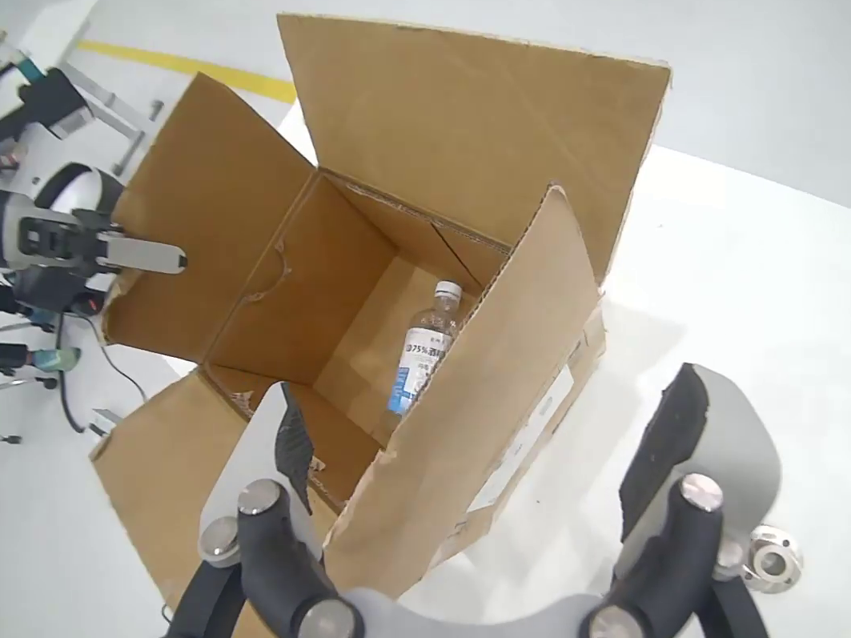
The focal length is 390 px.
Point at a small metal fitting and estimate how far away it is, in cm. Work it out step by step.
Position in the image: (771, 559)
Opposite edges: (766, 593), (782, 530)
Size in pixels = √((782 - 766)² + (593 - 530)²) = 65 px
Physical size ≈ 5.5 cm
Depth = focal length · physical size / size in pixels = 390 · 5.5 / 65 = 33.0 cm
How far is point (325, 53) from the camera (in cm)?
26.9
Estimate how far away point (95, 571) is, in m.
1.428
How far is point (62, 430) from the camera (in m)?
1.674
